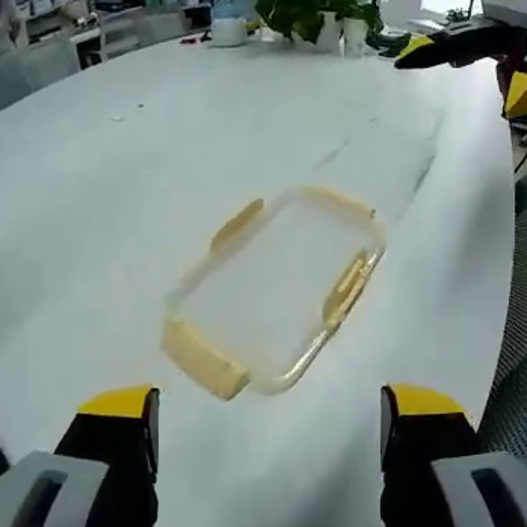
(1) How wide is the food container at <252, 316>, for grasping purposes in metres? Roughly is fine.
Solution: Around 0.11 metres.
